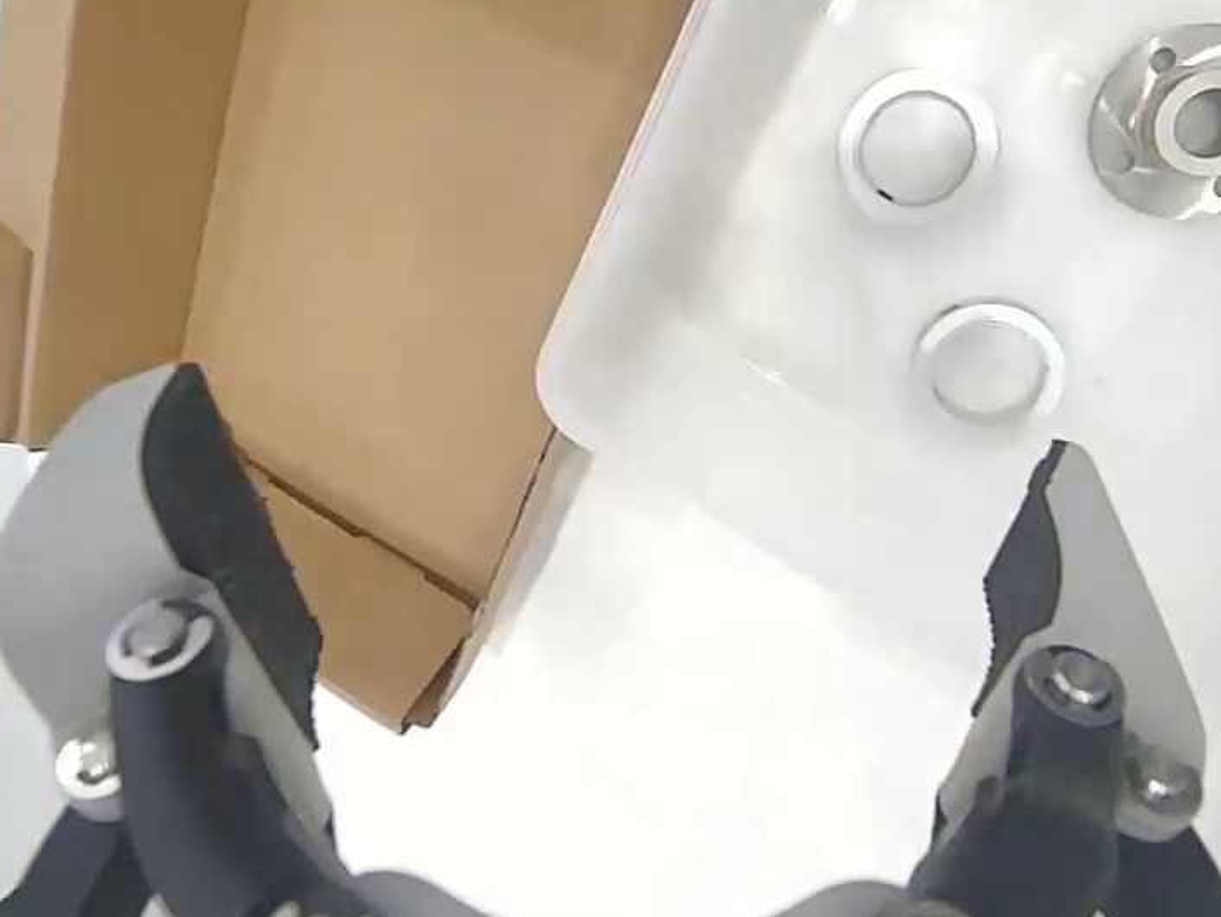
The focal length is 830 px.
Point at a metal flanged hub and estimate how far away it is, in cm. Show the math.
Pixel: (1192, 123)
Edges: (1194, 25), (1194, 215)
Size in the image = 215 - 25 = 190 px
Real size ≈ 5.5 cm
Depth = focal length * real size / size in the image = 830 * 5.5 / 190 = 24.0 cm
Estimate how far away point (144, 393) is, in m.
0.097
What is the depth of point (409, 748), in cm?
44.4
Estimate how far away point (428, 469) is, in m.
0.379
